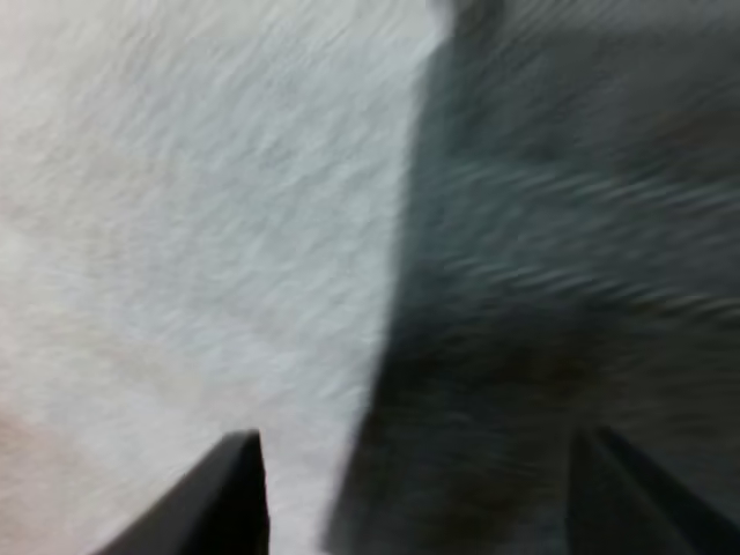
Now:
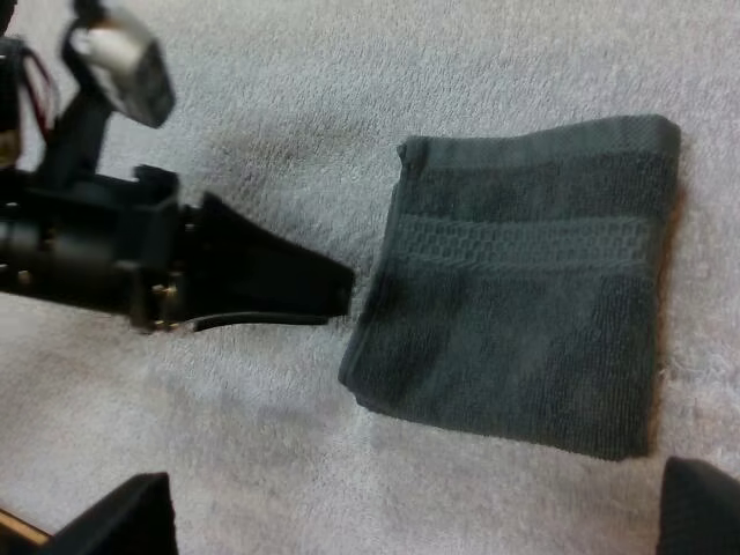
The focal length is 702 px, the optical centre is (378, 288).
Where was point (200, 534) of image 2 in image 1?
out of view
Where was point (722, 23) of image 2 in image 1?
out of view
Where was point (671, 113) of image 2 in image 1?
out of view
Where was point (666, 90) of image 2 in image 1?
out of view
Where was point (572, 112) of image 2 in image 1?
out of view
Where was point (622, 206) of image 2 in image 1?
out of view
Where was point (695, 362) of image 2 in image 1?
out of view
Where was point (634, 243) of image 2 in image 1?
out of view
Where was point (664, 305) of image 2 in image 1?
out of view
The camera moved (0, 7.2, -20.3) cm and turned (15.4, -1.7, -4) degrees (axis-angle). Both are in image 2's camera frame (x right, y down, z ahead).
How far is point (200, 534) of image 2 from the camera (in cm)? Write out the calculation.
Same point in image 1: out of view, so can't triangulate
Depth ≈ 41.9 cm
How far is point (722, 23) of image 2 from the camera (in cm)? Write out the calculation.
Same point in image 1: out of view, so can't triangulate
Depth ≈ 35.4 cm
